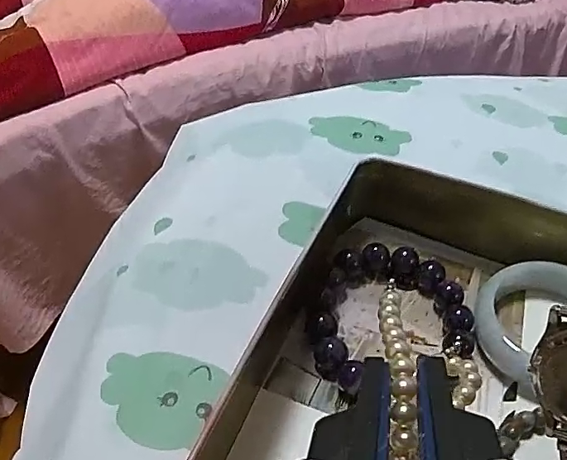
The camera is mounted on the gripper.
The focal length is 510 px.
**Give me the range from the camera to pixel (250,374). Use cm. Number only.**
16.1

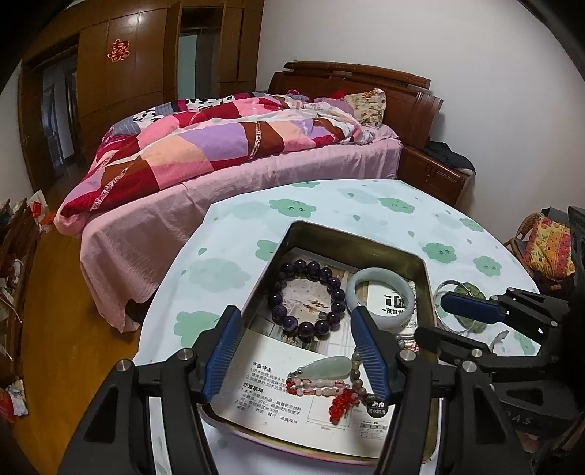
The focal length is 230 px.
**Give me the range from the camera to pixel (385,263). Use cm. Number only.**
23.0

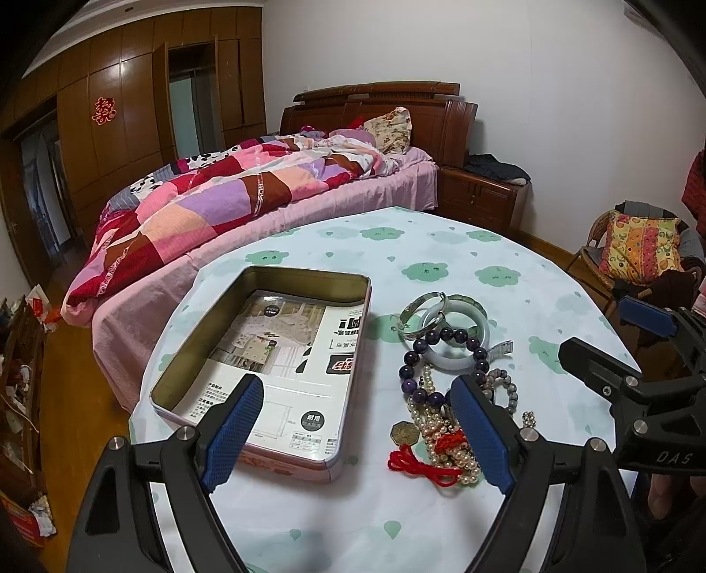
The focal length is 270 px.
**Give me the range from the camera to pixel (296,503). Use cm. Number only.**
14.7

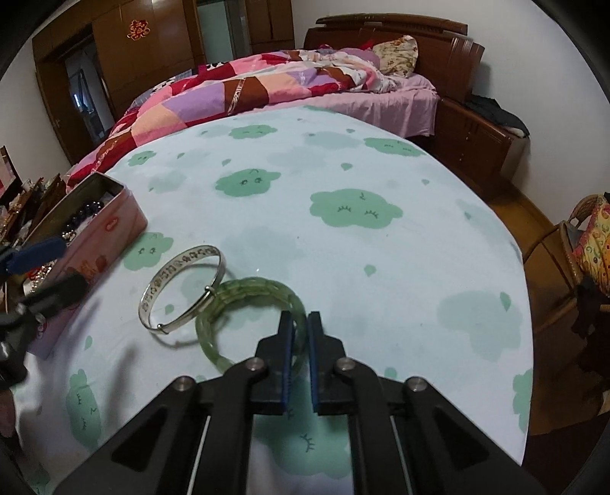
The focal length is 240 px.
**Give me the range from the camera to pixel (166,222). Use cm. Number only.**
19.4

